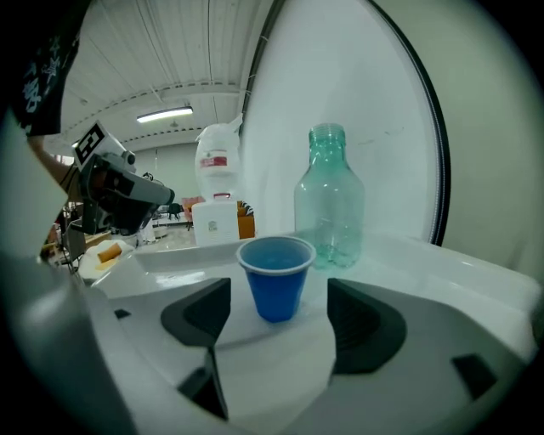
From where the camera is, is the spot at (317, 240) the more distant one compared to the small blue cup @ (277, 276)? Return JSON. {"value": true}
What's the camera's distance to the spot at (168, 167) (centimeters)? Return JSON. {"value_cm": 323.9}
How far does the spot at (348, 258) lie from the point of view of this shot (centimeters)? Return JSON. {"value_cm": 19.4}
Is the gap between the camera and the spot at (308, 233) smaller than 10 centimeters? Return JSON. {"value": false}
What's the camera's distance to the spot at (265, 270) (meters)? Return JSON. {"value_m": 0.094}
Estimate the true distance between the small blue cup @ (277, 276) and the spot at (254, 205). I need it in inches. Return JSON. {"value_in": 68.0}
